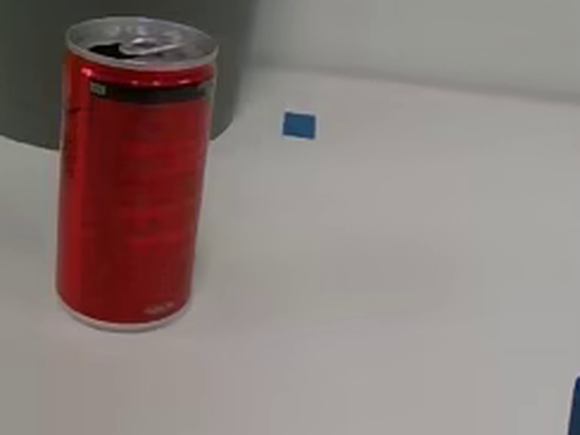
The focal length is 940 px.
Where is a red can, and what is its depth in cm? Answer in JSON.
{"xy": [136, 117], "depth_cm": 30.6}
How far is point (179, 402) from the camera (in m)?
0.312
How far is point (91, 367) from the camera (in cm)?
32.4
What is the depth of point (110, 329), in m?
0.344
